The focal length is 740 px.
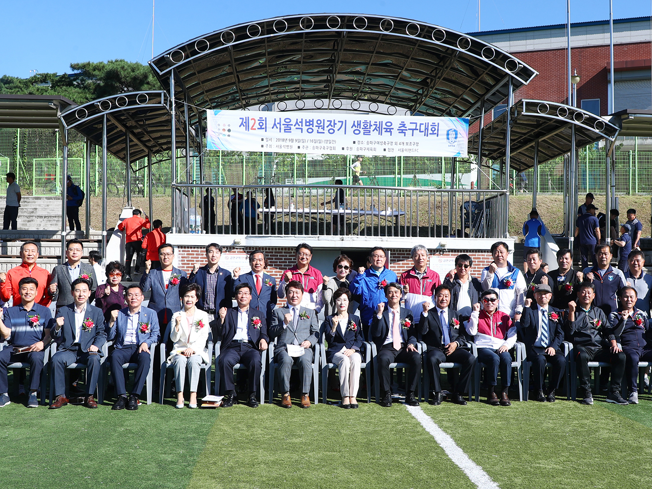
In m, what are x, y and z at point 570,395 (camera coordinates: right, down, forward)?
(2.61, 1.61, 8.13)

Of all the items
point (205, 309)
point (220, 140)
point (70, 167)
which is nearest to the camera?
point (205, 309)

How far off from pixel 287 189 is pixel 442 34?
573cm

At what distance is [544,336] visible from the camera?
26.6 feet

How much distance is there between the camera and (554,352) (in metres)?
7.98

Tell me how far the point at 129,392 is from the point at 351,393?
95.8 inches

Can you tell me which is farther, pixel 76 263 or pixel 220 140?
pixel 220 140

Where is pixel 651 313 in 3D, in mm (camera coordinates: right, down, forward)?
(3940, 832, 9234)

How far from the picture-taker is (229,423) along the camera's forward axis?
6.80 m

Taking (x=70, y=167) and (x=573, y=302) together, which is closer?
(x=573, y=302)

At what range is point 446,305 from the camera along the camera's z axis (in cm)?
812

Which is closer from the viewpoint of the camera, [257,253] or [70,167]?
[257,253]

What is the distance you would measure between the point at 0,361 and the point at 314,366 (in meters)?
3.14

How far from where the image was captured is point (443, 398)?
812 cm

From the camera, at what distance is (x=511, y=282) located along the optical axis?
346 inches

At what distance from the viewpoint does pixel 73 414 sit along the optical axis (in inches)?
276

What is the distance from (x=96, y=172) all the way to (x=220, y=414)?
2175cm

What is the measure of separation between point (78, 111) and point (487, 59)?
7702 millimetres

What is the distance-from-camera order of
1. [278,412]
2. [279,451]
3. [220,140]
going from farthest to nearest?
[220,140] → [278,412] → [279,451]

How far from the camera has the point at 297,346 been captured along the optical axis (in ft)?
25.7

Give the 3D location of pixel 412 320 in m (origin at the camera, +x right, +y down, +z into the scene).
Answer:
(0.93, 0.82, 8.14)

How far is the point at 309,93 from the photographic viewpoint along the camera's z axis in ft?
56.8

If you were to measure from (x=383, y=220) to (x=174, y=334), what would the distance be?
8514mm
